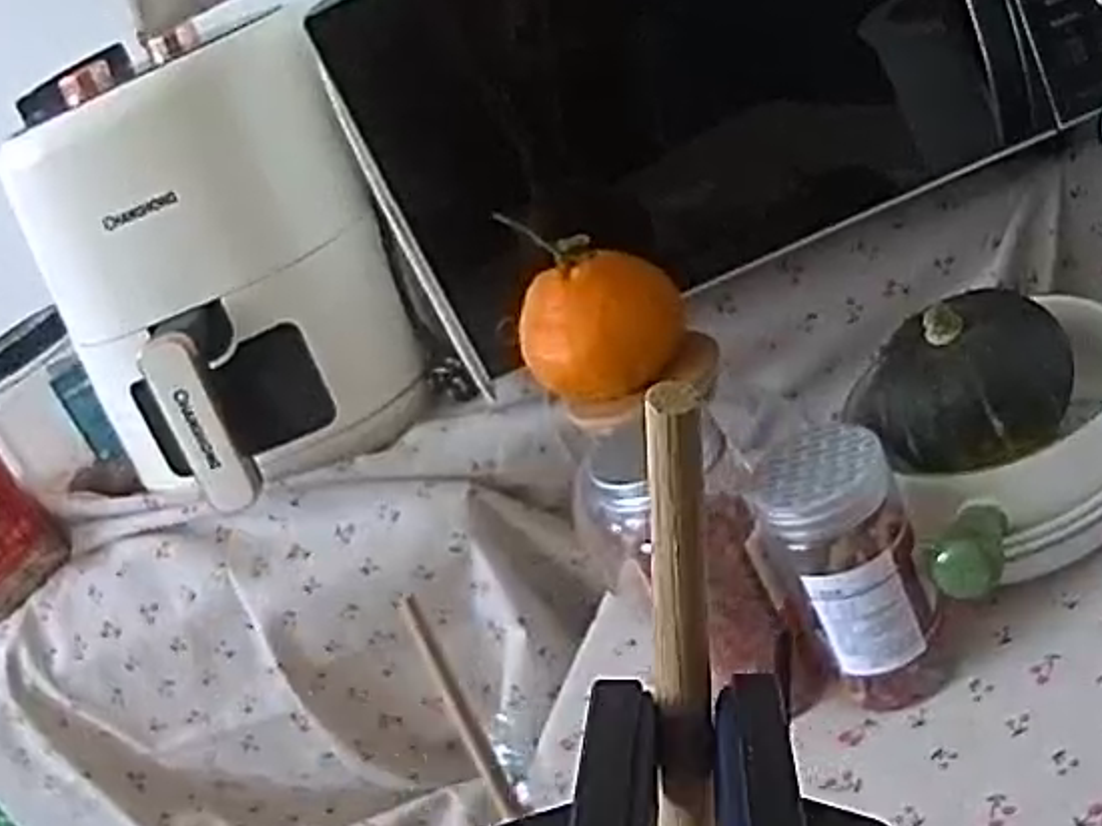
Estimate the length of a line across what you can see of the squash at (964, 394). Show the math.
Real span: about 8.1 cm
Edges: (935, 304), (989, 467)
Span in pixels = sqrt((989 - 935)^2 + (467 - 304)^2) = 172 px
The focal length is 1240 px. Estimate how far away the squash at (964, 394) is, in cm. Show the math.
Distance from the camera = focal length * real span / span in pixels = 1240 * 8.1 / 172 = 58.4 cm
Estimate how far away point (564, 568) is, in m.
0.776
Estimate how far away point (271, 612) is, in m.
0.749
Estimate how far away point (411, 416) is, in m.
0.800
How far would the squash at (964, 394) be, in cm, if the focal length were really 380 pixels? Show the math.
Distance from the camera = focal length * real span / span in pixels = 380 * 8.1 / 172 = 17.9 cm
